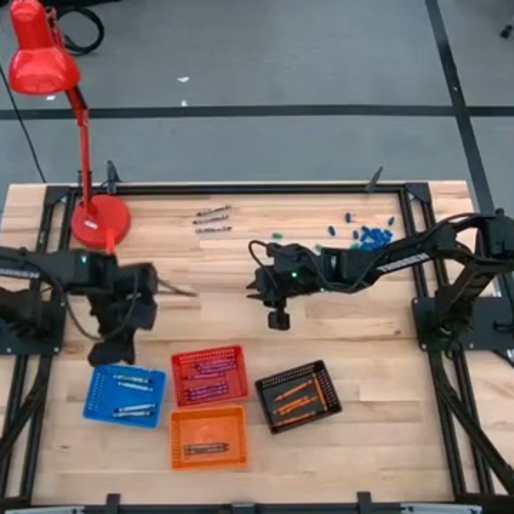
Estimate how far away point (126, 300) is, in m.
0.864
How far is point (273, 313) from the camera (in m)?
0.915
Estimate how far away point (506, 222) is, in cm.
69.0
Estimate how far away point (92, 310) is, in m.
0.839
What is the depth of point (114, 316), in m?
0.838
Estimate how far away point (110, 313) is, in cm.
83.2
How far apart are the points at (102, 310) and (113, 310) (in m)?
0.020
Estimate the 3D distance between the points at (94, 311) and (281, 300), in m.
0.370
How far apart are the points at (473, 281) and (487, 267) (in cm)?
10.6
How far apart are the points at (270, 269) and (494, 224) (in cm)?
39.1
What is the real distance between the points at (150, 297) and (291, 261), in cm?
27.8
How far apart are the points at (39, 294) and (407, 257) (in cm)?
71.3
